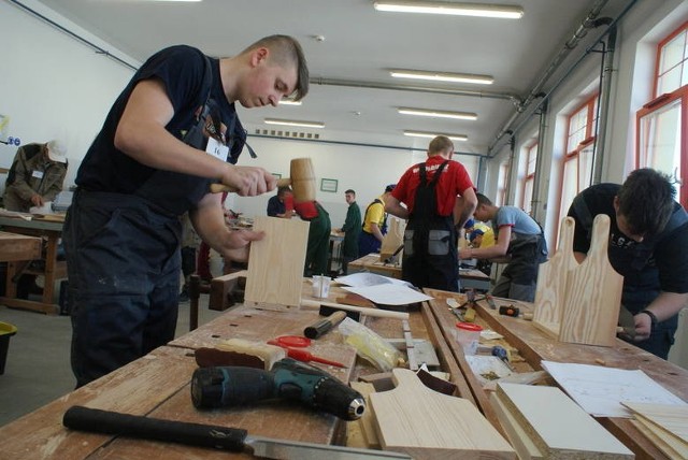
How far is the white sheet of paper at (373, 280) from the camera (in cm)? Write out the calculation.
Edges: (335, 282), (408, 282)
Physical size: about 33.3 cm
Size in pixels = 408 - 335 = 73 px
Focal length: about 480 px
Distance = focal length * physical size / size in pixels = 480 * 33.3 / 73 = 219.0 cm
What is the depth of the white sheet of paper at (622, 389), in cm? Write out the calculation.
Edges: (541, 362), (687, 405)
Physical size: about 32.3 cm
Size in pixels = sqrt((687 - 541)^2 + (405 - 362)^2) = 152 px
Distance = focal length * physical size / size in pixels = 480 * 32.3 / 152 = 102.0 cm
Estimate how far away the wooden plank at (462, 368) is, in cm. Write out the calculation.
Edges: (431, 298), (501, 433)
Physical size: about 34.7 cm
Size in pixels = sqrt((501 - 431)^2 + (433 - 298)^2) = 152 px
Distance = focal length * physical size / size in pixels = 480 * 34.7 / 152 = 109.6 cm
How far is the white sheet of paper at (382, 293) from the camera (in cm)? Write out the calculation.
Edges: (343, 288), (431, 297)
Physical size: about 34.6 cm
Size in pixels = sqrt((431 - 343)^2 + (297 - 288)^2) = 88 px
Distance = focal length * physical size / size in pixels = 480 * 34.6 / 88 = 188.7 cm
